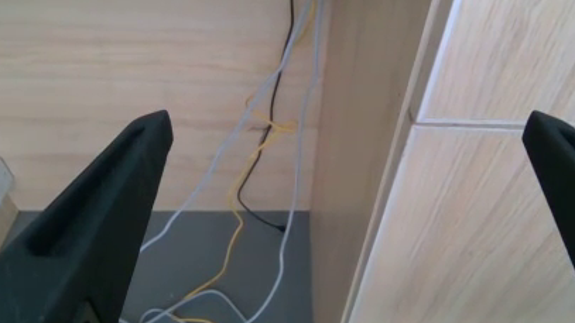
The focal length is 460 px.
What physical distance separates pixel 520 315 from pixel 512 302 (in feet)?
0.146

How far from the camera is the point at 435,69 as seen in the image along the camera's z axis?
0.304 metres

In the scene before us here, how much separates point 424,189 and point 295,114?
56.9cm

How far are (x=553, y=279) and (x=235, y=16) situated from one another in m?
0.593

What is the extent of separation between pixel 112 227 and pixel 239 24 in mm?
732

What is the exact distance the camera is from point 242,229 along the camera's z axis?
1144 mm

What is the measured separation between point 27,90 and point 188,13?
36.7 cm

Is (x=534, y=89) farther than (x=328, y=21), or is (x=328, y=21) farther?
(x=328, y=21)

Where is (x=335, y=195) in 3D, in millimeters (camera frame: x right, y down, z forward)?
(70, 51, 684)

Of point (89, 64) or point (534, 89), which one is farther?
point (89, 64)

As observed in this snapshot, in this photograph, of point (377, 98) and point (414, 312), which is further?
point (414, 312)

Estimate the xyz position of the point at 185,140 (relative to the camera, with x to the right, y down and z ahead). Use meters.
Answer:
(-0.212, -0.042, 1.001)

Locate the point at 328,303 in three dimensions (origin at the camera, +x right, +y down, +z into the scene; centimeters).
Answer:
(6.5, 22.6, 74.7)

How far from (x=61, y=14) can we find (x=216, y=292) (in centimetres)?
63.5

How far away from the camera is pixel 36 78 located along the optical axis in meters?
0.883

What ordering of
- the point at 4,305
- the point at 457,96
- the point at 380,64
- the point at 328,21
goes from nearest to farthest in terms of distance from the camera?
the point at 4,305 < the point at 457,96 < the point at 380,64 < the point at 328,21

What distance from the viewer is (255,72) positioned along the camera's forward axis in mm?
862

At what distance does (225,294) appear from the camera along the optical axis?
1059 mm

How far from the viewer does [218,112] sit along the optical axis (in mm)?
936

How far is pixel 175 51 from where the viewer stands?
2.732ft

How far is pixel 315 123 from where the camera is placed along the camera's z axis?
947mm

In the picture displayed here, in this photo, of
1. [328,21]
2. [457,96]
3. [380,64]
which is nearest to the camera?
[457,96]

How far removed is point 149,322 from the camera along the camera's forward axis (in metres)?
1.026
